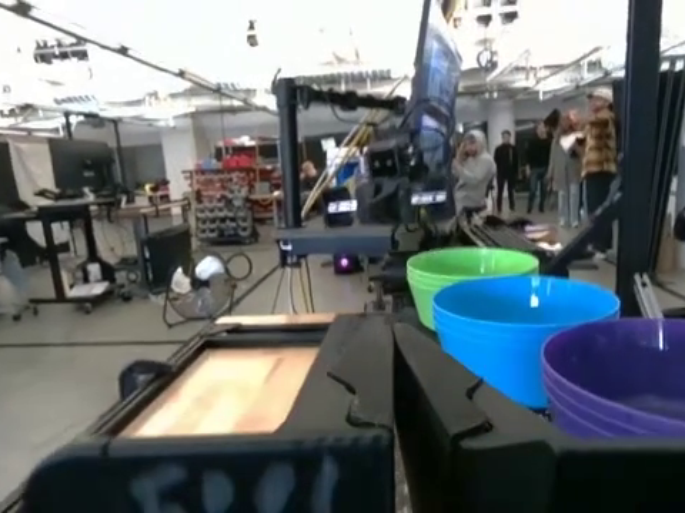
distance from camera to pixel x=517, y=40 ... 436cm.
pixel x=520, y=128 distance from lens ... 445cm.
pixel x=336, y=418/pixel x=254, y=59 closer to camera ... Pixel x=336, y=418.
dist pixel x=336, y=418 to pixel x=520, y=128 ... 489cm.
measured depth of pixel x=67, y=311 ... 342cm.
